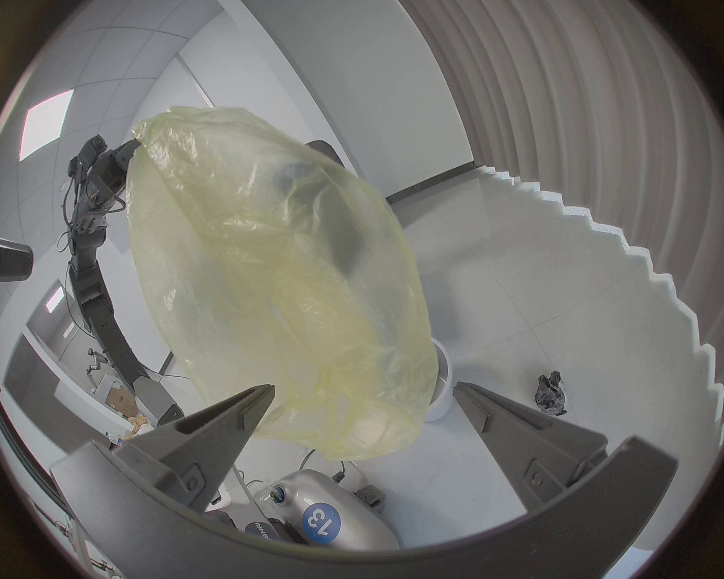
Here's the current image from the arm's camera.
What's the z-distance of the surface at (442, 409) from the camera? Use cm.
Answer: about 46.7cm
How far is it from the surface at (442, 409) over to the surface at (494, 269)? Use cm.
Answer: about 67.6cm
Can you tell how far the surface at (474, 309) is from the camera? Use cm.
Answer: about 73.3cm
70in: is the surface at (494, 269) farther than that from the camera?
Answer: no
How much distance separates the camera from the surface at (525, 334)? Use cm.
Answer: about 55.1cm
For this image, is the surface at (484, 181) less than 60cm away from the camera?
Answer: no
